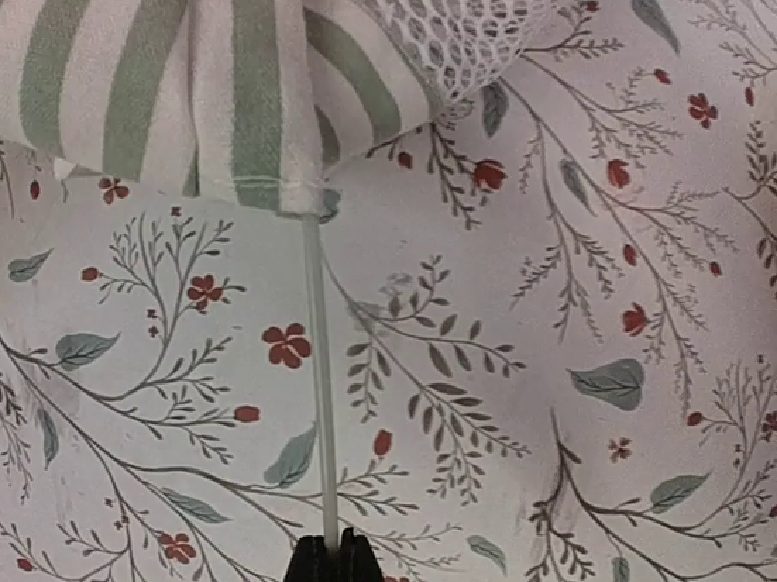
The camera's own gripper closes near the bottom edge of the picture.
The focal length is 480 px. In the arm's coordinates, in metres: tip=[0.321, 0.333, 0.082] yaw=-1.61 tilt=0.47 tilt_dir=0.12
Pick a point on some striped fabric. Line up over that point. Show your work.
Striped fabric: at (220, 86)
Going straight down, the gripper lands at: (349, 461)
Offset right in the picture ≈ -0.020 m
Offset up in the picture ≈ 0.096 m
Picture right, in the arm's axes = (cos(yaw), sin(yaw)) = (cos(-1.61), sin(-1.61)) = (-0.039, -0.999)
Picture up, in the arm's axes = (-sin(yaw), cos(yaw)) = (0.999, -0.039)
Move = offset right * picture right + offset up * picture up = -0.020 * (-0.039, -0.999) + 0.096 * (0.999, -0.039) = (0.097, 0.016) m
New position = tip + move = (0.321, 0.333) + (0.097, 0.016) = (0.418, 0.349) m
Length of the move = sqrt(0.097^2 + 0.016^2) = 0.098 m
Lined up already (within 0.02 m)? 0.098 >= 0.02, so no
